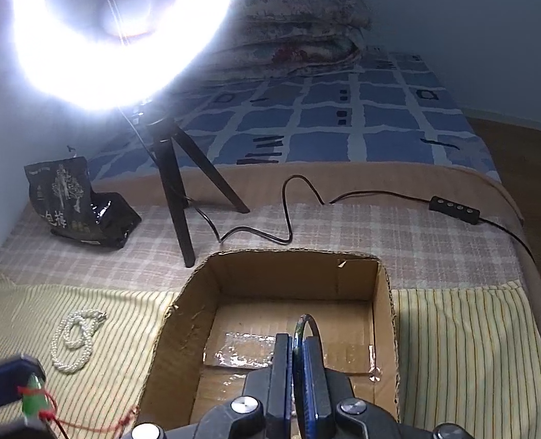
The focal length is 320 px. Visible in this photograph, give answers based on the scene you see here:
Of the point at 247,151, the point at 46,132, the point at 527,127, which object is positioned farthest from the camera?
the point at 527,127

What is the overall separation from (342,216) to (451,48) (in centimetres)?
134.6

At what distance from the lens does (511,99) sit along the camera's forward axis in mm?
1193

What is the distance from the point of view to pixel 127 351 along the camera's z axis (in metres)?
0.296

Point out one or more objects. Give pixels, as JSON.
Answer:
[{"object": "dark bangle", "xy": [310, 327]}]

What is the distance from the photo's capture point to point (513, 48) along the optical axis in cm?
101.8

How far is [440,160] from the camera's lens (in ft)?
1.605

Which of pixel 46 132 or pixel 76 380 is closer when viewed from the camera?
pixel 76 380

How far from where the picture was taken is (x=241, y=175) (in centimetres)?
51.5

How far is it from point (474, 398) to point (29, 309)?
0.578 m

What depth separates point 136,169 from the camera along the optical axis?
0.655m

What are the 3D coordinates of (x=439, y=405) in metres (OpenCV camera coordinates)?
(0.136, 0.146, 0.195)

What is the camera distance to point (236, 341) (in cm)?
27.9

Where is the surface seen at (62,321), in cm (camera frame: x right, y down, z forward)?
(-28.1, 12.4, 34.0)

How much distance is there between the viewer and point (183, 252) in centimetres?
38.8

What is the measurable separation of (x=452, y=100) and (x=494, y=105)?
2.871ft

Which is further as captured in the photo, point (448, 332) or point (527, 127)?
point (527, 127)

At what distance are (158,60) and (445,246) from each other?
0.367 metres
